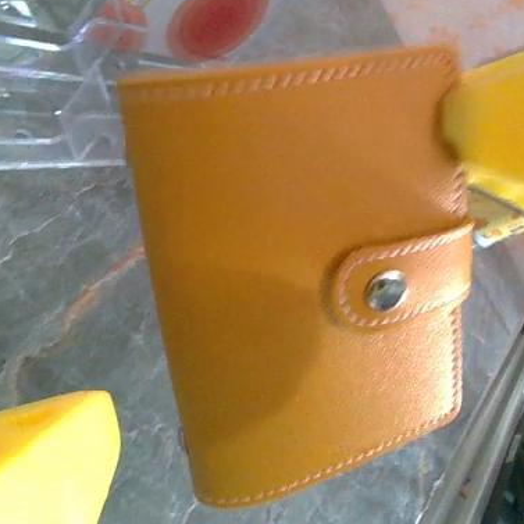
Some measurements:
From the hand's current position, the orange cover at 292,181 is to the left.
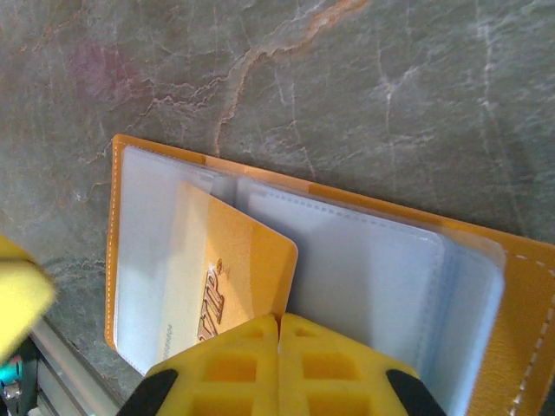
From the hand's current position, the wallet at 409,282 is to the right.
